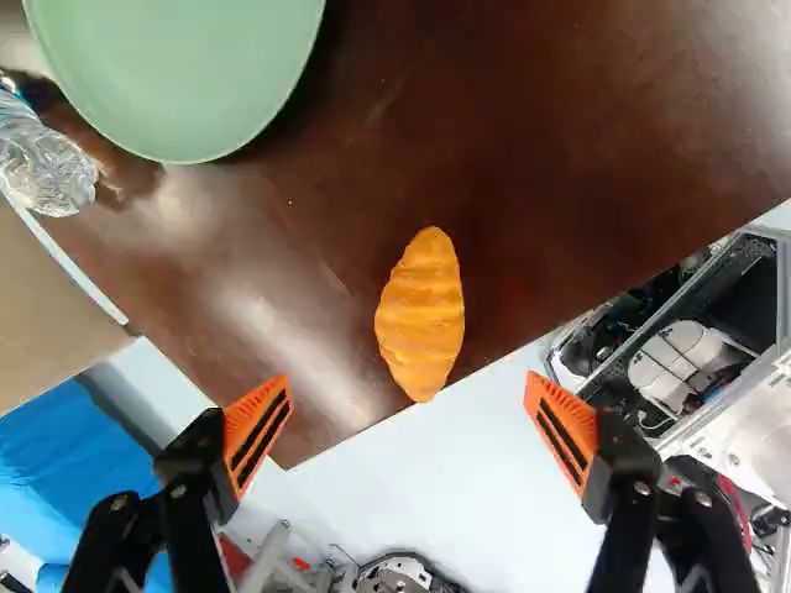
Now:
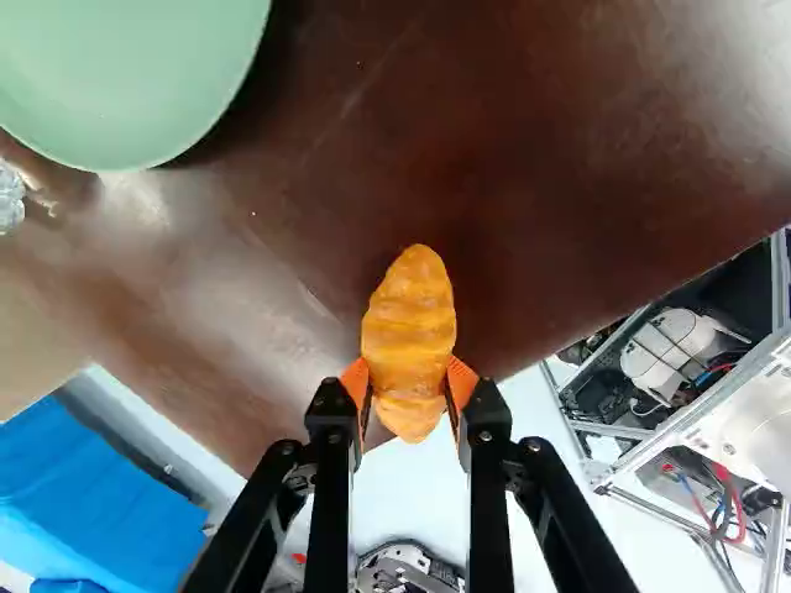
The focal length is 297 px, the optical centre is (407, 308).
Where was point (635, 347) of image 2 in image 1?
[643, 357]
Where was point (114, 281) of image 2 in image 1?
[165, 259]
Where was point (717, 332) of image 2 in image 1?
[724, 345]
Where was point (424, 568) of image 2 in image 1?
[425, 584]
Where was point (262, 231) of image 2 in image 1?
[295, 218]
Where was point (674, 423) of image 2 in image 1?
[678, 431]
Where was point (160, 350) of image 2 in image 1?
[197, 322]
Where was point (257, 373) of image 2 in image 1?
[281, 346]
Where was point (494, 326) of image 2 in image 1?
[492, 308]
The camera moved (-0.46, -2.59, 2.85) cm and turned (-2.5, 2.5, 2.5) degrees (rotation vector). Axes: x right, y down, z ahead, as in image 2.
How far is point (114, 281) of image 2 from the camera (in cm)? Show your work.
Match in image 1: (165, 259)
Lens distortion: small
Corrected for the turn = (165, 259) rotated by (2.5, -2.5, -2.5) degrees = (138, 255)
Parallax in y = 255 - 281 = -26 px
Pixels from centre = 255 - 308 = -53 px
Depth = (focal length * move down - pixels from centre * move ahead) / parallax = (297 * (-2.59) - (-53) * 2.85) / (-26) = (-769.23 - (-151.05)) / (-26) = -618.18 / (-26) = 23.8 cm
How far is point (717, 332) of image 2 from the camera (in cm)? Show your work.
Match in image 1: (724, 345)
Lens distortion: too large to triangulate
Depth by eye: about 50.9 cm
